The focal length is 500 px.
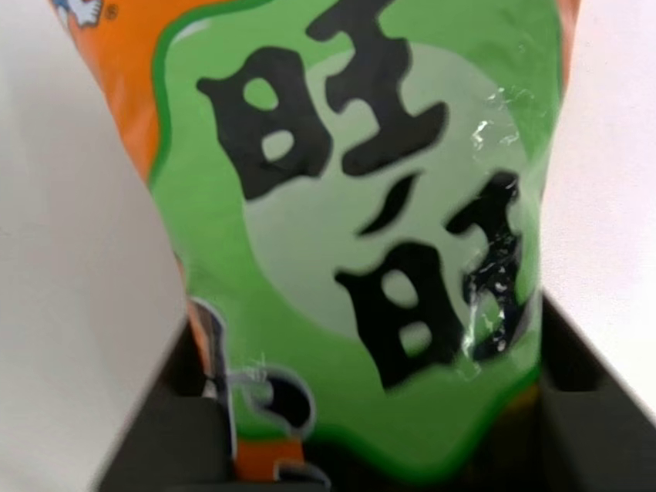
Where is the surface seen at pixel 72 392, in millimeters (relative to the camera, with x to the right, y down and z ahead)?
(-66, 38, 127)

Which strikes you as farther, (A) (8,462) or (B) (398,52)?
(A) (8,462)

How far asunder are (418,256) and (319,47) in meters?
0.03

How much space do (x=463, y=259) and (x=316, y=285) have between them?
0.071 feet

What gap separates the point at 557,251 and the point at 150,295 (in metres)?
0.11

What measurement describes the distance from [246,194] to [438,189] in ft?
0.09

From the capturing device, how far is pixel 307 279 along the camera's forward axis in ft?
0.24

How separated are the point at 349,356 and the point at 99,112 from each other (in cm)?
9.2

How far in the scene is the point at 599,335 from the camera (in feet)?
0.43

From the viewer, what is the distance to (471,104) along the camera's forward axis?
0.07 meters

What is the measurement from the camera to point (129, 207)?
4.92 inches

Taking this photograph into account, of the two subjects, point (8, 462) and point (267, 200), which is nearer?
point (267, 200)

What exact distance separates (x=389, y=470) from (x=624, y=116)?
0.11 m

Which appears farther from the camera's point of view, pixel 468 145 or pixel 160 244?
pixel 160 244

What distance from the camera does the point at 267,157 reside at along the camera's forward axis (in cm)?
7.3

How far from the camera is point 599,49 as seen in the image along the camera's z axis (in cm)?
12.7

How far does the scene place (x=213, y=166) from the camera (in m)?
0.07

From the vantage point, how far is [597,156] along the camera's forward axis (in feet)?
0.42

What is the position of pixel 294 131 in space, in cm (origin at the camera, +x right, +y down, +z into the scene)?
(-0.5, -1.7, 7.3)

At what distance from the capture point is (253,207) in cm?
7.3

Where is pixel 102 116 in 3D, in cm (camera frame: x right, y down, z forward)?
(-5.6, -3.2, 12.3)
